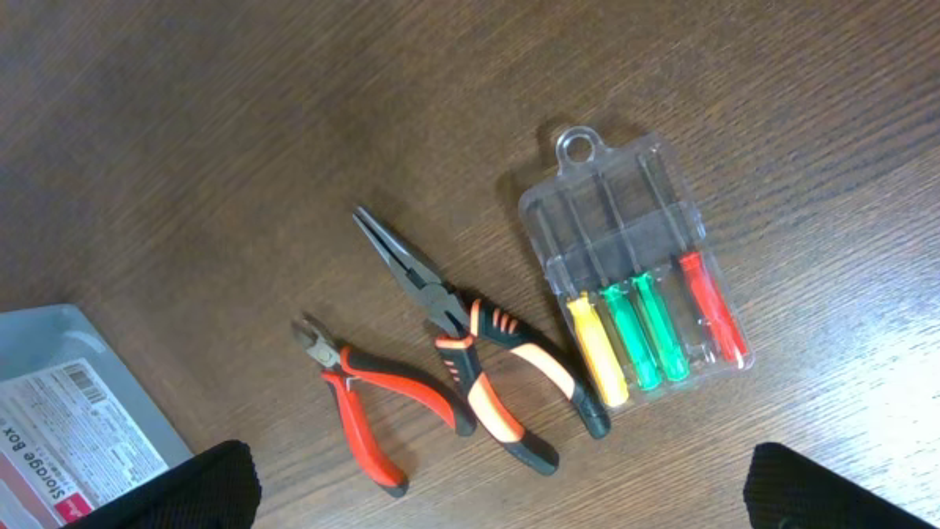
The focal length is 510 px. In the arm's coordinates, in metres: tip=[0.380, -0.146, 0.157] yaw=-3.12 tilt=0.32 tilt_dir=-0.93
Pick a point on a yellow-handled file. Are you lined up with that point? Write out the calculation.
Yellow-handled file: pixel (592, 339)
Where the gripper would land: (560, 301)
Gap right in the picture ≈ 0.016 m
Gap up in the picture ≈ -0.016 m
Picture right, in the arm's axes = (cos(yaw), sin(yaw)) = (cos(-3.12), sin(-3.12)) = (-1.000, -0.022)
Picture up, in the arm's axes = (-sin(yaw), cos(yaw)) = (0.022, -1.000)
Move = gap right × picture right + gap up × picture up = 0.016 × (-1.000, -0.022) + (-0.016) × (0.022, -1.000) = (-0.016, 0.016) m
Target = tip + move = (0.380, -0.146) + (-0.016, 0.016) = (0.364, -0.130) m
Distance to move = √((-0.016)² + 0.016²) = 0.023 m
Lined up (within 0.02 m)? 0.023 ≥ 0.02, so no
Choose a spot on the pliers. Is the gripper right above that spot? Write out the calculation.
Pliers: pixel (470, 321)
Where the gripper would land: (560, 301)
Gap right in the picture ≈ -0.044 m
Gap up in the picture ≈ -0.012 m
Picture right, in the arm's axes = (cos(yaw), sin(yaw)) = (cos(-3.12), sin(-3.12)) = (-1.000, -0.022)
Picture up, in the arm's axes = (-sin(yaw), cos(yaw)) = (0.022, -1.000)
Move = gap right × picture right + gap up × picture up = -0.044 × (-1.000, -0.022) + (-0.012) × (0.022, -1.000) = (0.044, 0.013) m
Target = tip + move = (0.380, -0.146) + (0.044, 0.013) = (0.424, -0.133) m
Distance to move = √(0.044² + 0.013²) = 0.046 m
Lined up (within 0.02 m)? 0.046 ≥ 0.02, so no
